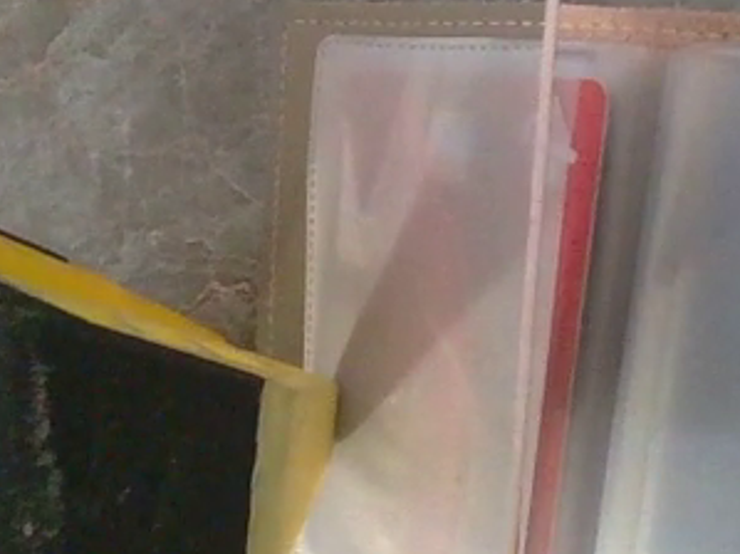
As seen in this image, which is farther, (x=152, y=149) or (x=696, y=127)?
(x=152, y=149)

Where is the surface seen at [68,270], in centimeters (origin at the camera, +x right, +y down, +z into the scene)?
(-5.0, -0.1, 17.3)

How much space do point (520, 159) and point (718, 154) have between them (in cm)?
3.1

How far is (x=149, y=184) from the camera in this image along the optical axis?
0.218 metres

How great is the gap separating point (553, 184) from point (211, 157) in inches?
3.61

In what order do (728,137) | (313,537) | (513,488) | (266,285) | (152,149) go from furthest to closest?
1. (152,149)
2. (266,285)
3. (313,537)
4. (513,488)
5. (728,137)

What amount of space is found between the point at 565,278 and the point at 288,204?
0.234ft

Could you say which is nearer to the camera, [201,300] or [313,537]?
[313,537]

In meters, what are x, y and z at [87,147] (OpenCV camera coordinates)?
(-0.064, -0.029, 0.235)

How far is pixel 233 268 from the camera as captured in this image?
19.8 cm

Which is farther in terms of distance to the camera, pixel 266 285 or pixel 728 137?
pixel 266 285

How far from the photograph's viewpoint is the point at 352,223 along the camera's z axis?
161 millimetres

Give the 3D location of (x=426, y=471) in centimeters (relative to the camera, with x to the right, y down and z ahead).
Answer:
(0.9, 3.0, 15.0)

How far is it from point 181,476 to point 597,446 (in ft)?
0.178

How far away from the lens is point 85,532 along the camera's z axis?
0.118 meters

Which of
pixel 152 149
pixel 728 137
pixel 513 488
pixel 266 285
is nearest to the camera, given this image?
pixel 728 137

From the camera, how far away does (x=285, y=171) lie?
18.8 centimetres

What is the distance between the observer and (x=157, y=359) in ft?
0.392

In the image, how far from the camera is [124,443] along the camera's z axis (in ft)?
0.391

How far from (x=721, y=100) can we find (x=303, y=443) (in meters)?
0.075

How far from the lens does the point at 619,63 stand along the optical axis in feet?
0.422

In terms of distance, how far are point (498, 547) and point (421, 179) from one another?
5.7 cm

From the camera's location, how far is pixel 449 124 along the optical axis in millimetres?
146
